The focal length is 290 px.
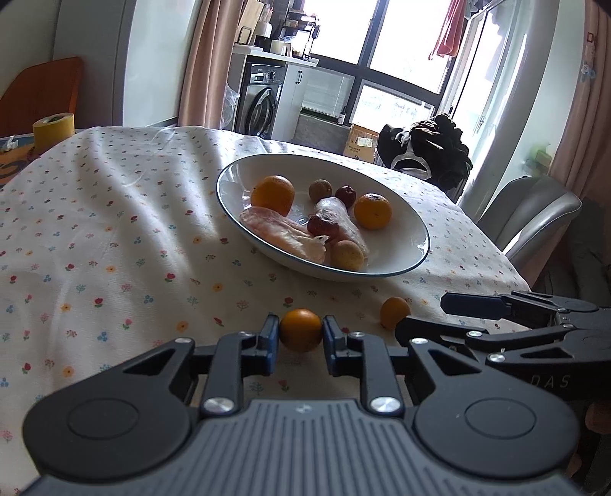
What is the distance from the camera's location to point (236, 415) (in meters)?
0.056

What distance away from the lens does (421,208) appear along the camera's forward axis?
40.5 cm

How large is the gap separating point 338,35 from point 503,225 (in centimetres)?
237.5

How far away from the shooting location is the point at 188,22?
2.469 ft

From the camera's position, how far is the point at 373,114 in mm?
2526

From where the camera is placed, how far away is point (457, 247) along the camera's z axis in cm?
33.9

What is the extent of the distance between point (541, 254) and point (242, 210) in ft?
4.250

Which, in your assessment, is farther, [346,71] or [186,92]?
[346,71]

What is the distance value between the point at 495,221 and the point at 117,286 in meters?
1.341

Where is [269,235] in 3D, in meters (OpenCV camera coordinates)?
(-0.025, -0.014, 0.210)

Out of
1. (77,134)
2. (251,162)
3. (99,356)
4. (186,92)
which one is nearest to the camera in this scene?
(99,356)

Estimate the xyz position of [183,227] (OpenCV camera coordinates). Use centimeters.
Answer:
(-10.3, -2.4, 23.1)

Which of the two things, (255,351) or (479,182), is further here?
(479,182)

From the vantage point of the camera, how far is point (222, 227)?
0.241m

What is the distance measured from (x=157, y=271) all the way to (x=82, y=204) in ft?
0.455

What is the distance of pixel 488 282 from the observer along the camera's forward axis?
0.293 meters

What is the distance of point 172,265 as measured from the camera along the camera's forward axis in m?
0.195

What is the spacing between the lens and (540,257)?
926 mm

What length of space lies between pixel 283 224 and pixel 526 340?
18.5cm

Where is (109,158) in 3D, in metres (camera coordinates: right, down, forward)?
(-0.262, -0.132, 0.306)

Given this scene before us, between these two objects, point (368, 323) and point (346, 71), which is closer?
point (368, 323)

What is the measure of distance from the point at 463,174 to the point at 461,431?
1273 mm

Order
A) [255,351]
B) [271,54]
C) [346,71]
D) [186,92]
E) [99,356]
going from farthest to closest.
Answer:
[346,71], [271,54], [186,92], [99,356], [255,351]
